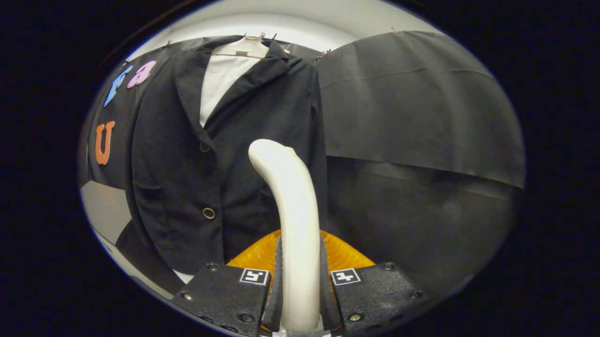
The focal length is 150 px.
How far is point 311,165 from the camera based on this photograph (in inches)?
12.45

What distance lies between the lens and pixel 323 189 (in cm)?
33.7

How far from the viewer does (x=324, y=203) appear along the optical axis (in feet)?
1.127

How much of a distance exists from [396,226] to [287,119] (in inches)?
18.04

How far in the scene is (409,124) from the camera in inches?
13.53

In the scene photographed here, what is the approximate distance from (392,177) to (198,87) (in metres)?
0.536

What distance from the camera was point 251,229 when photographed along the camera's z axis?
24.4 cm

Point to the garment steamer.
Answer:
(293, 206)

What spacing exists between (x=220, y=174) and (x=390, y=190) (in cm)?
44.4

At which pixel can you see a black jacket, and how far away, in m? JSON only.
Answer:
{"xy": [225, 155], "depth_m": 0.215}

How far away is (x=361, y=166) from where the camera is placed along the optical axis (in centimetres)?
49.7

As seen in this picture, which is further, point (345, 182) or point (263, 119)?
point (345, 182)

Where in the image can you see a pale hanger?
[245,47]

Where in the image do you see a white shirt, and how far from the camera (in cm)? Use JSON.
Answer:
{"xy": [220, 81], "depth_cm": 19.8}

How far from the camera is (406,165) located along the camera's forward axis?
0.363 meters

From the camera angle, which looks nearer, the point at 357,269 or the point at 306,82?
the point at 357,269

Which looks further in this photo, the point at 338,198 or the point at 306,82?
the point at 338,198

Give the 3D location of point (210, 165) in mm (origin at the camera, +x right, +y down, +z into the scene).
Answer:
(-146, -10, 201)

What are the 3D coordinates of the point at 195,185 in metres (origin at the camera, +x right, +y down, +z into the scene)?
(-0.172, 0.026, 0.191)

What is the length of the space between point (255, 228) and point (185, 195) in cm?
14.1

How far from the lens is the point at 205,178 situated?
19.9 centimetres
